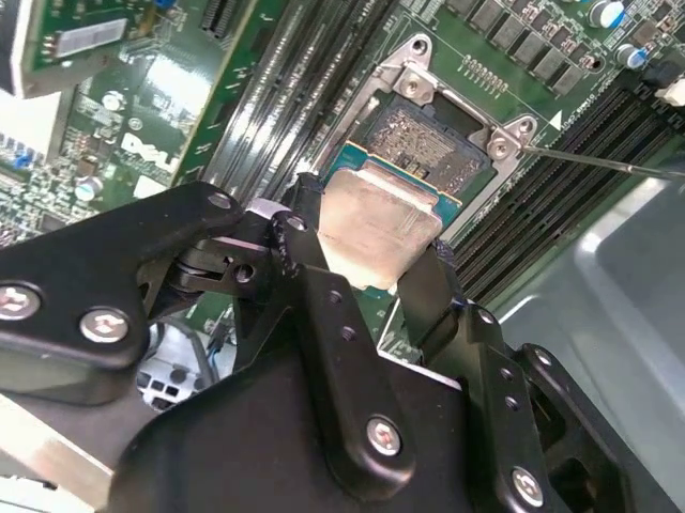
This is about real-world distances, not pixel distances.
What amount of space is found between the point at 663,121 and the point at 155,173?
21.4cm

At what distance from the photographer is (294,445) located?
61mm

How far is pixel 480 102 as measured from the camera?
0.560 ft

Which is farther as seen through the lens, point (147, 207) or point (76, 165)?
point (76, 165)

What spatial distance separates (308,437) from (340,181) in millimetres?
89

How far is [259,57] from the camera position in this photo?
15.7cm

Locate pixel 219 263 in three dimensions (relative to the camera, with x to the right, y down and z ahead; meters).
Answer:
(-0.029, 0.002, 0.102)

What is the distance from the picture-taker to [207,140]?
0.530 ft

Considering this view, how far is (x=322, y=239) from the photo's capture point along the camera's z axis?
0.15m

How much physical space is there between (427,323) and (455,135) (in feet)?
0.28

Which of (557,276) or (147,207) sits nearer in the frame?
(147,207)

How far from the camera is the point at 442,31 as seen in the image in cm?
15.6

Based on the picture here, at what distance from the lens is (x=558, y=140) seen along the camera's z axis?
0.18 meters

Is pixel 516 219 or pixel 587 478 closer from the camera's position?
pixel 587 478

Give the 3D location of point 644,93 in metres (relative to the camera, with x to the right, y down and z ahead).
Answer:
(0.112, -0.059, 0.154)

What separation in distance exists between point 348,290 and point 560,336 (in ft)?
0.48

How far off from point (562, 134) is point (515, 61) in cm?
3.9

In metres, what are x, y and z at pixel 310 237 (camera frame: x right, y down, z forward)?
(-0.008, -0.004, 0.110)

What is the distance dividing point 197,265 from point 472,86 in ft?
0.42

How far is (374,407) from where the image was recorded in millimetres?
65

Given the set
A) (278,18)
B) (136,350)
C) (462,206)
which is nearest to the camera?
(136,350)

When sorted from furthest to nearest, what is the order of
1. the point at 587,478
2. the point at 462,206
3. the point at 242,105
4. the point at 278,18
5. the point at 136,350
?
1. the point at 462,206
2. the point at 242,105
3. the point at 278,18
4. the point at 587,478
5. the point at 136,350

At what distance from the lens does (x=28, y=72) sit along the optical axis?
10.3 centimetres
